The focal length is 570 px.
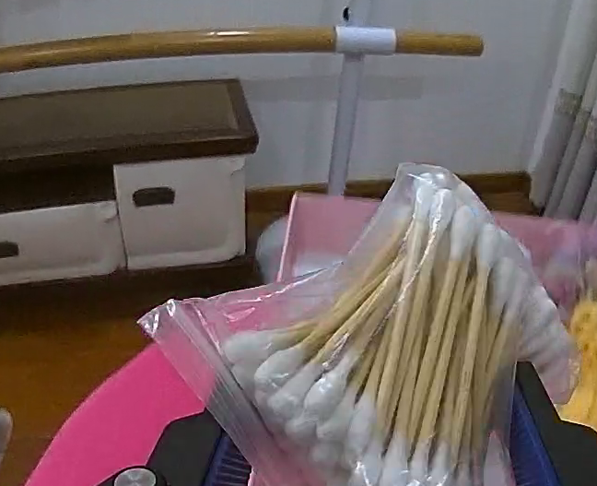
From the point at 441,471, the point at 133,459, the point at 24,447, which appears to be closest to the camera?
the point at 441,471

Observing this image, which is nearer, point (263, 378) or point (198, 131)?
point (263, 378)

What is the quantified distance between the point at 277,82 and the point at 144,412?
133.5 cm

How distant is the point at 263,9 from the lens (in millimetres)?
1431

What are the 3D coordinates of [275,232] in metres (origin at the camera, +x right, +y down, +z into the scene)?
(-0.065, -0.027, 1.603)

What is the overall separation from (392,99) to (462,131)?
29.5 centimetres

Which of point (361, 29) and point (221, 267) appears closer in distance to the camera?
point (361, 29)

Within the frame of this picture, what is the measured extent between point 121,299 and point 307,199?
1.149m

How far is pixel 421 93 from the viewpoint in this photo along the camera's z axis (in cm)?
170.3

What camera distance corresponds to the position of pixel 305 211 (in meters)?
0.443

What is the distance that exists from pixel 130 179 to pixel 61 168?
0.517ft

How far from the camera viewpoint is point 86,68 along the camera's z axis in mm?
1383

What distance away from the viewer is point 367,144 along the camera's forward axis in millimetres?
1776

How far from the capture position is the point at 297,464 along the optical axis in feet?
0.337

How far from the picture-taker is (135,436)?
314 millimetres

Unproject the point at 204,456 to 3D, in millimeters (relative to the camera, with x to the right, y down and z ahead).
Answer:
(-16, 34, 89)

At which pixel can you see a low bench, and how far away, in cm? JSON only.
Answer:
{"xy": [28, 155], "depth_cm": 114.6}

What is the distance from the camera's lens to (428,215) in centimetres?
11.3
